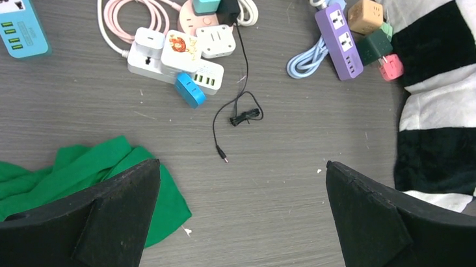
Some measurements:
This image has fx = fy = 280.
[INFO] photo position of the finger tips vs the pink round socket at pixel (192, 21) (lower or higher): lower
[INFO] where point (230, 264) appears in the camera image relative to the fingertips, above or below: below
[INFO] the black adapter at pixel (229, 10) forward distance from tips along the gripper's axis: 0.384m
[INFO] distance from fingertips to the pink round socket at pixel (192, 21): 0.425m
